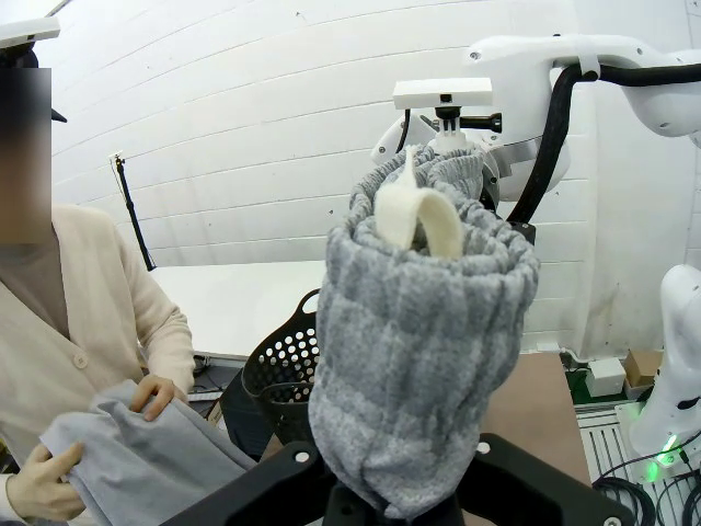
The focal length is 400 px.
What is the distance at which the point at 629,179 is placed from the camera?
54.35 inches

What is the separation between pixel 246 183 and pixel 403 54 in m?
0.944

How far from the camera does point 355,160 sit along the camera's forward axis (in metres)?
1.713

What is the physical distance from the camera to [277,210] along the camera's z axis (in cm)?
187.4

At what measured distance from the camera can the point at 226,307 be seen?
50.36 inches

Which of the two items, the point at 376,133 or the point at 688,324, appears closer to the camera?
the point at 688,324

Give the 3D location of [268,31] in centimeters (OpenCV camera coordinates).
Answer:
(-36.1, -107.0, 154.2)

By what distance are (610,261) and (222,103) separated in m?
1.959

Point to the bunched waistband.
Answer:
[422,374]

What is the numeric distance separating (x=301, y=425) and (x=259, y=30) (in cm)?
168.5

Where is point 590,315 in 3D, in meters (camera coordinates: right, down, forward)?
(1.174, 0.226, 1.666)

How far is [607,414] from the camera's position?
0.763 metres

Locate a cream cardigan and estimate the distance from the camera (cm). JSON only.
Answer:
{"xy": [89, 318], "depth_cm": 47.2}

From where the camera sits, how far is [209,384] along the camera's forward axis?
2.307m

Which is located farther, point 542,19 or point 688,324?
point 542,19

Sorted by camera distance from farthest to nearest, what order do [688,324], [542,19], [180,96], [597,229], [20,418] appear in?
[180,96], [597,229], [542,19], [688,324], [20,418]

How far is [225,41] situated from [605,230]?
194.0 cm

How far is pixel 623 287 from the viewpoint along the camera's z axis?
1568 millimetres

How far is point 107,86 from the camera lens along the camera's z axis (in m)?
1.758
